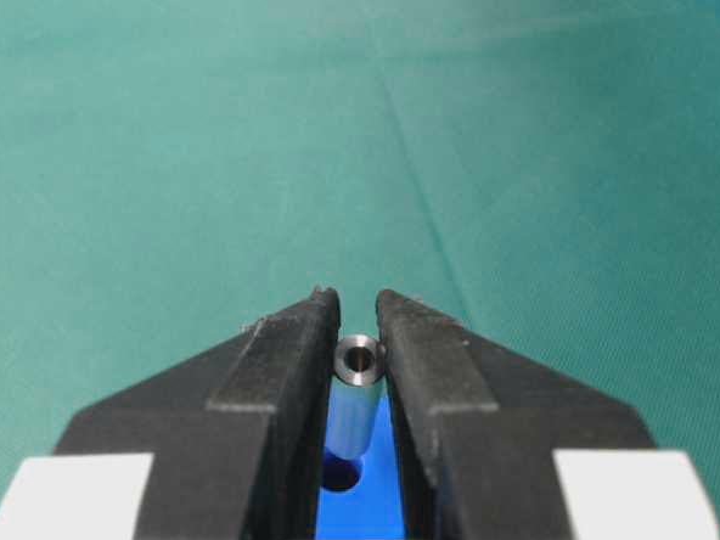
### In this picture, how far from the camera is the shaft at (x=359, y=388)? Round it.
around 14 centimeters

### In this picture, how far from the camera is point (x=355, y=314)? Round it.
around 29 centimeters

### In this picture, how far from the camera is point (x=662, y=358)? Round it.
around 28 centimeters

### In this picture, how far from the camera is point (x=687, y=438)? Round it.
around 27 centimeters

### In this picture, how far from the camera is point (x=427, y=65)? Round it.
around 36 centimeters

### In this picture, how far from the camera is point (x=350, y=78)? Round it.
around 35 centimeters

